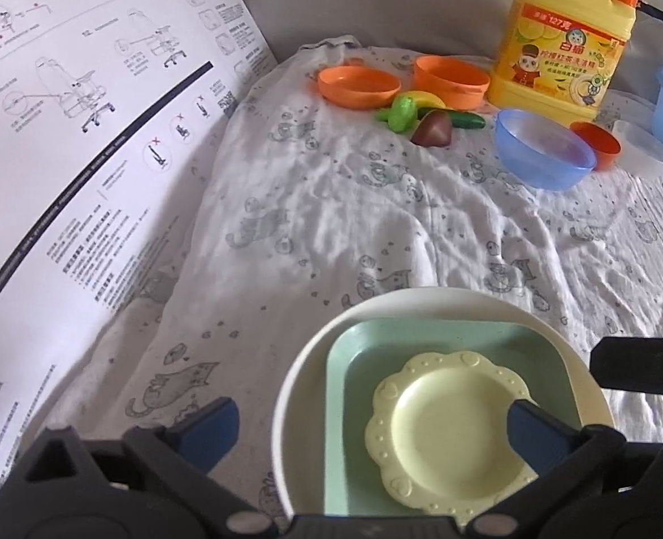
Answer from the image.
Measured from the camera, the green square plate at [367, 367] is 22.7 centimetres away.
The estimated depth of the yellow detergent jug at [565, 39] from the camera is 38.0 centimetres.
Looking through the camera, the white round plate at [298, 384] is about 20.9 centimetres away.
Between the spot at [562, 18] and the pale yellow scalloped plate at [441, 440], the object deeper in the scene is the spot at [562, 18].
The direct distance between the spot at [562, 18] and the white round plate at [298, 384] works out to 46.9 centimetres.
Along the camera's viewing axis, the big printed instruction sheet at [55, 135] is 26.4 centimetres out.
